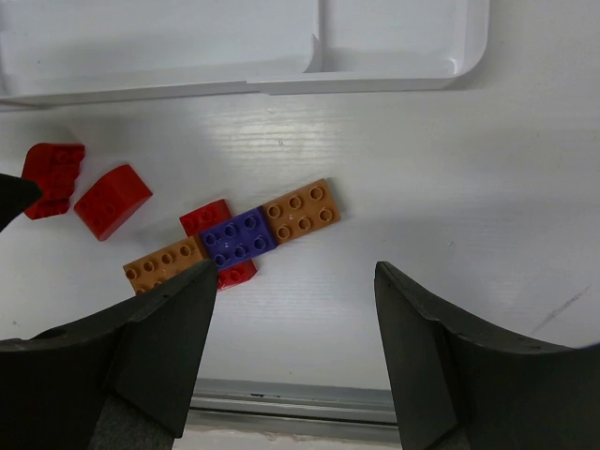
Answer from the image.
Input: From the camera's view, which side of the red square plastic brick near (119, 192) should I push, right or left, to slide it toward the blue-purple brick near (240, 238)?
(A) right
(B) left
Output: B
Input: After img = np.fliplr(img), which side of the orange-brown brick near (307, 210) is the red square plastic brick near (119, 192) on, left or right?
(A) left
(B) right
Output: B
